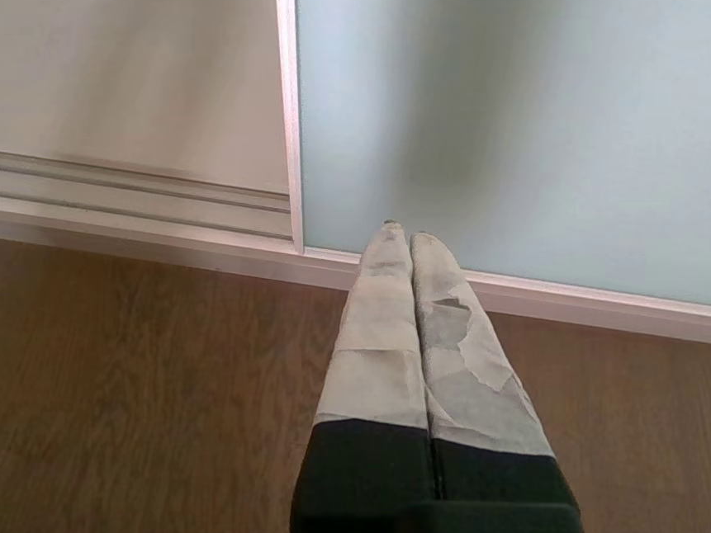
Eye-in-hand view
[request] Relative to the camera, is the surface at (161,6) farther off than the wooden floor at (32,370)? (Y/N)
[reply] Y
[request] Is the surface at (376,73) out past 20 inches from the camera? (Y/N)
[reply] N
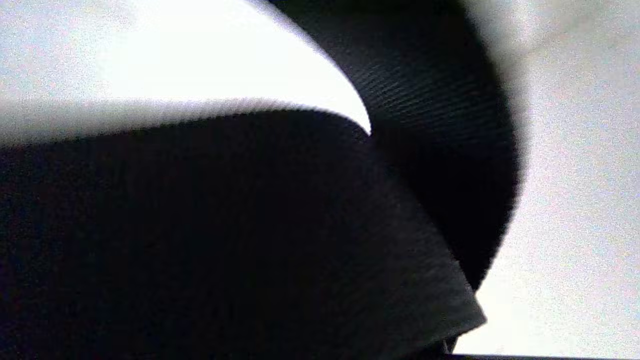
[request] Relative to the camera, is the surface at (94,98) farther off than the surface at (568,331)? (Y/N)
[reply] N
[request] Is the surface at (121,106) out past 30 inches from the camera? (Y/N)
[reply] N
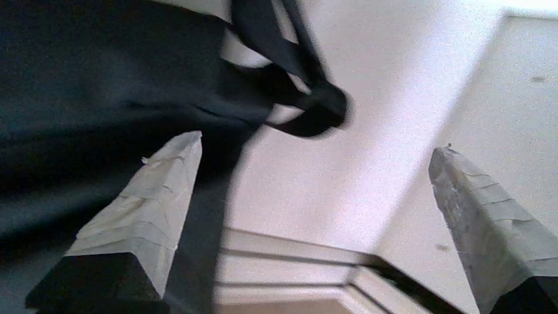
[request] Relative to the camera, is the surface at (238,245) farther off than the surface at (467,116)? (Y/N)
[reply] N
[request] Is the surface at (390,251) out past 10 inches from the camera? (Y/N)
[reply] Y
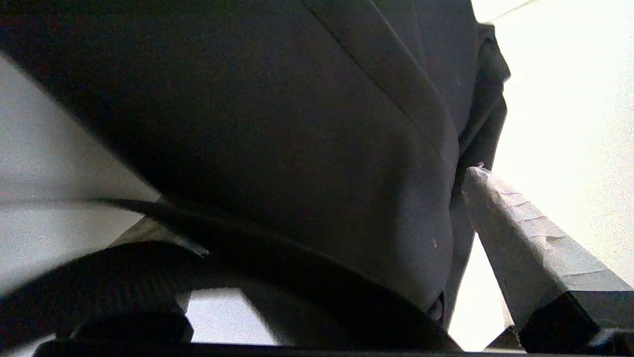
[request] Is the surface at (576,133) out past 10 inches from the camera? (Y/N)
[reply] Y
